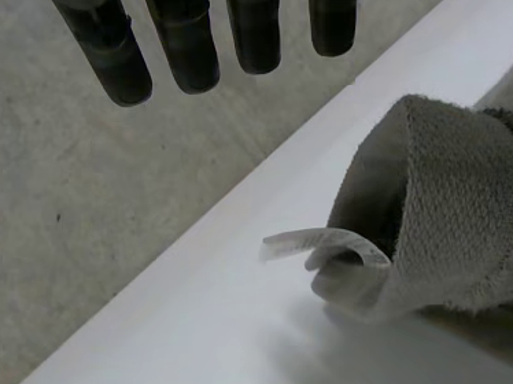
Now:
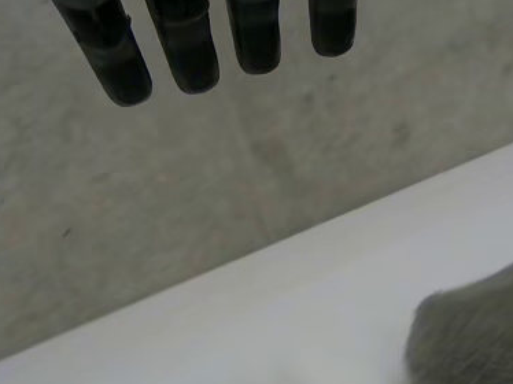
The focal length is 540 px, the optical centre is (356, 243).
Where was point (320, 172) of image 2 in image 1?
[283, 74]
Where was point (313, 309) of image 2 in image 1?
[311, 198]
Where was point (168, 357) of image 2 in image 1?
[188, 291]
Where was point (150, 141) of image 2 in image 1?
[101, 100]
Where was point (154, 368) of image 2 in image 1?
[178, 305]
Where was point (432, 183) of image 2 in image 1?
[401, 46]
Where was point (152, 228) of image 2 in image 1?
[139, 185]
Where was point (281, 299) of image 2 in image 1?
[280, 203]
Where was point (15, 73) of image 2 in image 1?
out of view
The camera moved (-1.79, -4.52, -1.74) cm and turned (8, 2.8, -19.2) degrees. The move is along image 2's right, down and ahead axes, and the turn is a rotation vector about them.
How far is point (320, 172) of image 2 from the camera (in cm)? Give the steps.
In image 1: (283, 74)
Lens distortion: small
Without the rotation = (283, 74) rotated by (-8, -2.8, 19.2) degrees = (305, 134)
Shift in y = 134 − 172 = -38 px
Pixels from centre = 134 − 243 = -109 px
Depth = (focal length × move down − pixels from centre × move ahead) / shift = (540 × (-4.52) − (-109) × (-1.74)) / (-38) = (-2440.8 − 189.66) / (-38) = -2630.46 / (-38) = 69.2 cm
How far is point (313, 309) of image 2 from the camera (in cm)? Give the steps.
In image 1: (311, 198)
Lens distortion: small
Without the rotation = (311, 198) rotated by (-8, -2.8, 19.2) degrees = (290, 255)
Shift in y = 255 − 309 = -54 px
Pixels from centre = 255 − 243 = 12 px
Depth = (focal length × move down − pixels from centre × move ahead) / shift = (540 × (-4.52) − 12 × (-1.74)) / (-54) = (-2440.8 − (-20.88)) / (-54) = -2419.92 / (-54) = 44.8 cm
